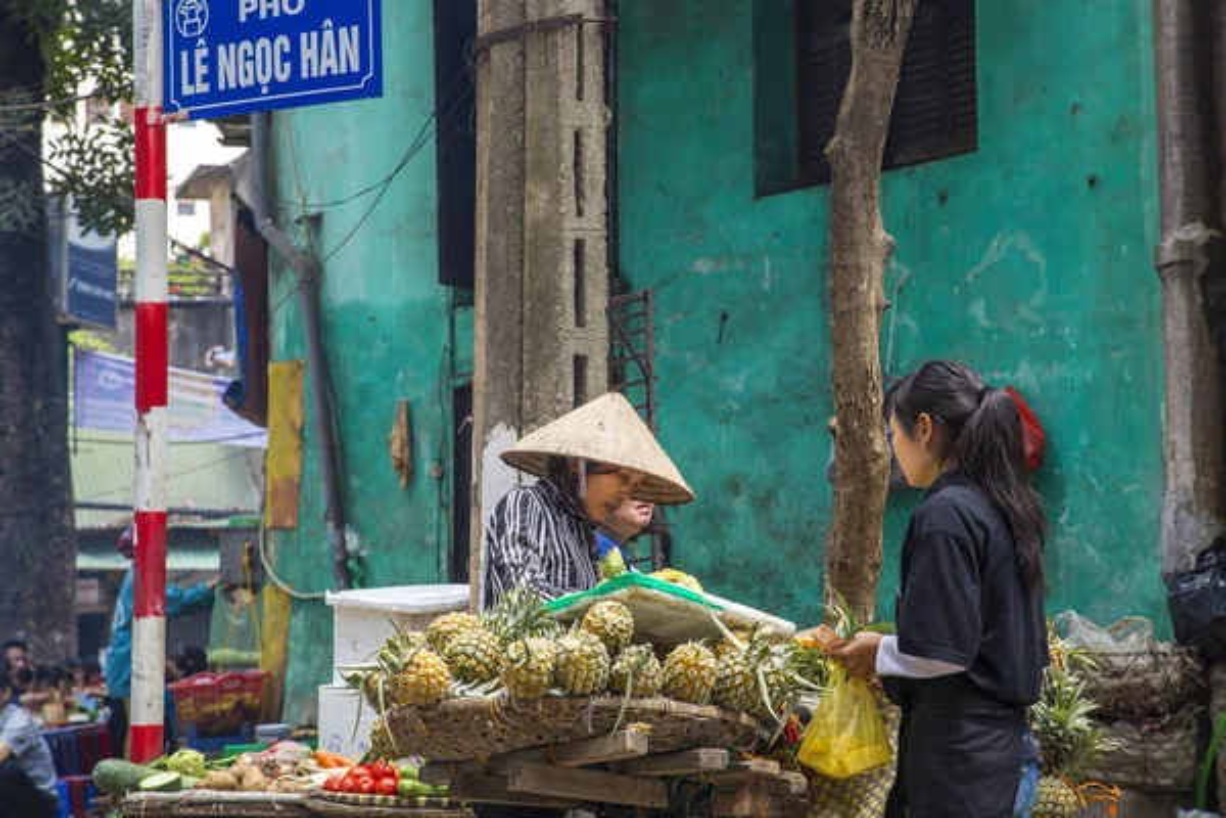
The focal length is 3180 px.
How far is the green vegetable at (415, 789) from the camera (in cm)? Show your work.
Edges: (398, 787), (432, 789)
Real size ~ 12.9 cm
Size in pixels = sqrt((432 - 398)**2 + (789 - 787)**2) = 34 px
Depth = focal length * real size / size in pixels = 3180 * 12.9 / 34 = 1206.5 cm
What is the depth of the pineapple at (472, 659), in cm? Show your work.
Edges: (443, 655), (501, 655)
Real size ~ 14.2 cm
Size in pixels = 501 - 443 = 58 px
Depth = focal length * real size / size in pixels = 3180 * 14.2 / 58 = 778.6 cm
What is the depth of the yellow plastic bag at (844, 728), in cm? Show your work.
Edges: (838, 663), (838, 779)
Real size ~ 28.0 cm
Size in pixels = 779 - 663 = 116 px
Depth = focal length * real size / size in pixels = 3180 * 28.0 / 116 = 767.6 cm
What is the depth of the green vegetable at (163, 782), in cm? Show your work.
Edges: (140, 781), (181, 781)
Real size ~ 16.7 cm
Size in pixels = 181 - 140 = 41 px
Depth = focal length * real size / size in pixels = 3180 * 16.7 / 41 = 1295.3 cm
